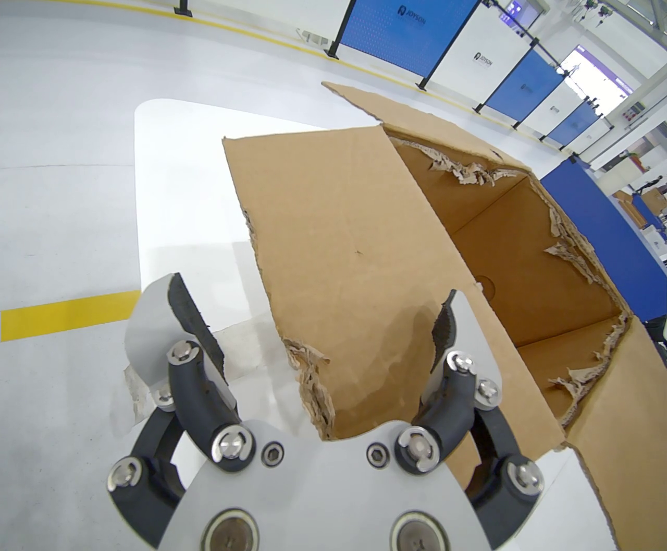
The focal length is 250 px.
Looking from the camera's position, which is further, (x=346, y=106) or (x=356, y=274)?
(x=346, y=106)

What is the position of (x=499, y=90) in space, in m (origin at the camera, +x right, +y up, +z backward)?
(2.689, 2.919, -3.558)

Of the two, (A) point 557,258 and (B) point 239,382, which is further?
(A) point 557,258

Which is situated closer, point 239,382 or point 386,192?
point 386,192

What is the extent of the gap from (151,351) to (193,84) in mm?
1971

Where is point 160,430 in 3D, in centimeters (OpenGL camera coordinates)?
(-4.9, -4.5, -7.2)

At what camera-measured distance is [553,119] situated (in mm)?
4253

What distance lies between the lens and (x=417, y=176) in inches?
9.80

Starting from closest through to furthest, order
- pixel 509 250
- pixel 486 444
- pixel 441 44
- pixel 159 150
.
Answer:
pixel 486 444 < pixel 159 150 < pixel 509 250 < pixel 441 44

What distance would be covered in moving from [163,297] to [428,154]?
24.2 cm

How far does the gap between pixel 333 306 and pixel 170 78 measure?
1.987 metres

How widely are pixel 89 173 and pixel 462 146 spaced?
1325mm

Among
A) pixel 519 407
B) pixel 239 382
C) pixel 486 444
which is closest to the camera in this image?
pixel 486 444

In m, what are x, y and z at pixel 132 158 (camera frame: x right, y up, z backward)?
(-0.847, 0.545, -1.056)

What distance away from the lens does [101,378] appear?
0.690 m

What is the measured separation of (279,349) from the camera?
24.3 centimetres

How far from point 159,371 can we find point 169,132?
1.165 feet

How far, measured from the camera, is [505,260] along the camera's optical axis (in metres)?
0.378

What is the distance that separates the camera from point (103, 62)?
1254 millimetres

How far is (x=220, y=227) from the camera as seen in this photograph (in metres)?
0.280

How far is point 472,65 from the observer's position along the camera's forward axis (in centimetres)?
313.1

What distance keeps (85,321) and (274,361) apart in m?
0.859

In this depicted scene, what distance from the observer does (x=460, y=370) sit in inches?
3.13
